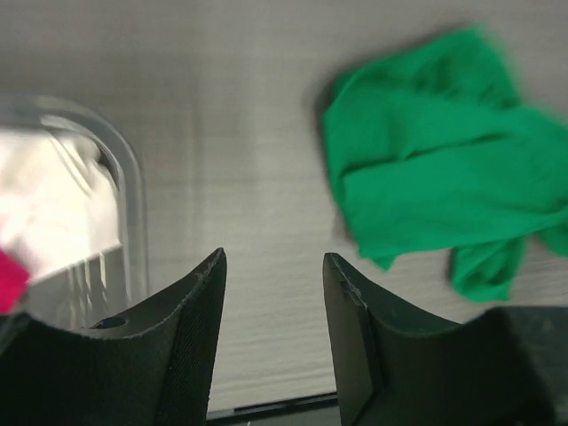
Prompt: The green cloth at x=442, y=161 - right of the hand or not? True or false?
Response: true

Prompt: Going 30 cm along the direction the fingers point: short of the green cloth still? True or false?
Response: false

